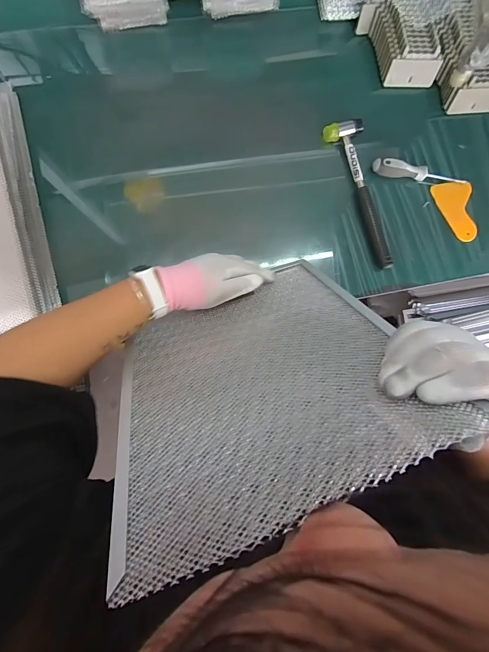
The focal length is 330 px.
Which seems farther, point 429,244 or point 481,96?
point 429,244

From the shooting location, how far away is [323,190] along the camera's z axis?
3.687ft

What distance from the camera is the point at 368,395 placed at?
275 millimetres

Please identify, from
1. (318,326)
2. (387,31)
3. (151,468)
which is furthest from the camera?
(387,31)

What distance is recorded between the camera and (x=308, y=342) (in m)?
0.35

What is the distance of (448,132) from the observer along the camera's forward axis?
2.181 feet

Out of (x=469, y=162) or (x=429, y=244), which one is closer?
(x=469, y=162)

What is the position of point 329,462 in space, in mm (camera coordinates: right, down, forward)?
(59, 95, 238)

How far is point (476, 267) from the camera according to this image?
71.6 cm

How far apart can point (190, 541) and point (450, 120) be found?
85.0 cm

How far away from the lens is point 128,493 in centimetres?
25.7

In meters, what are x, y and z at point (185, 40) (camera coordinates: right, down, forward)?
(-0.105, -0.503, 0.530)

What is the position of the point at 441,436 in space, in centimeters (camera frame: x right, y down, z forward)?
(12.6, 7.0, 21.9)

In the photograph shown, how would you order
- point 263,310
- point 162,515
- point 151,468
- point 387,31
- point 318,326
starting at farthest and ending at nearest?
point 387,31
point 263,310
point 318,326
point 151,468
point 162,515

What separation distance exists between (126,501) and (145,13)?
2.097 feet

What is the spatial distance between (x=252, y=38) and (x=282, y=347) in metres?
0.57

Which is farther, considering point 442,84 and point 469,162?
point 469,162

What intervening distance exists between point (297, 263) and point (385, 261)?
5.51 inches

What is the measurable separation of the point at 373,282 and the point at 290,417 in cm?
90.9

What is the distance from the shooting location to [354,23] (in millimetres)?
508

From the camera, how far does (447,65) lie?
506 millimetres

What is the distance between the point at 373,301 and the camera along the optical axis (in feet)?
4.04

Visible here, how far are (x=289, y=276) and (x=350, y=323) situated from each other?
0.489ft
